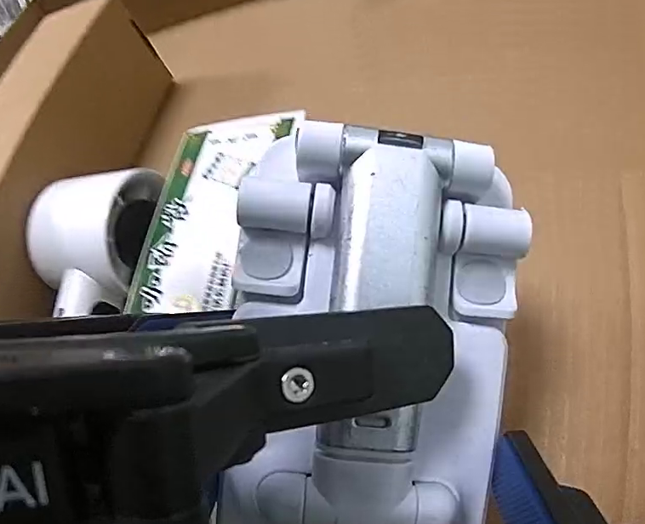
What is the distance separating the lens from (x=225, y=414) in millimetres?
67

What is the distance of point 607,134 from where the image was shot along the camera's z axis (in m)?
0.20

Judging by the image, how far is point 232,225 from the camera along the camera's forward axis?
219mm

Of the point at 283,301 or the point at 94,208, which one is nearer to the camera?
the point at 283,301

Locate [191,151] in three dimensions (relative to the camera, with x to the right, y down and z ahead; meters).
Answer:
(-0.064, -0.053, 0.244)

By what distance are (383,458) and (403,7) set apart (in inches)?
10.10

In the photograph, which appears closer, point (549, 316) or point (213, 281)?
point (549, 316)

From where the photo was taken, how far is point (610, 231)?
0.580ft

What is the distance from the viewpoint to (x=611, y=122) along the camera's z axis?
0.646ft

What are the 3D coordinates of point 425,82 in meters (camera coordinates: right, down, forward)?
(0.049, -0.088, 0.244)

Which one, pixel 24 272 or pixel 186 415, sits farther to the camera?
pixel 24 272

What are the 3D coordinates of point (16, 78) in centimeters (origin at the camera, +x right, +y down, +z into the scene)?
(-18.2, -11.0, 25.9)

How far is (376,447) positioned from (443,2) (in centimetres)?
25.2

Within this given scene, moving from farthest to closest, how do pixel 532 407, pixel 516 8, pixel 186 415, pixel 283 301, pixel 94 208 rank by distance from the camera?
pixel 516 8 > pixel 94 208 > pixel 532 407 > pixel 283 301 > pixel 186 415

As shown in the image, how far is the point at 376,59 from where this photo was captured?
0.866ft

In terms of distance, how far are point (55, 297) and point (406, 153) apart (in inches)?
7.87

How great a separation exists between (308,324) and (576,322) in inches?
4.80

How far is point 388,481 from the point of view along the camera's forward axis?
0.369 ft

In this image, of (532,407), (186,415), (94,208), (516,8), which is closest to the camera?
(186,415)

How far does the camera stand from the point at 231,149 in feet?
0.77

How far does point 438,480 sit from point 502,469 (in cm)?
1.8

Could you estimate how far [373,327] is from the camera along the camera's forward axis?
3.67 inches

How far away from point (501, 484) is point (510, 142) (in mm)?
152
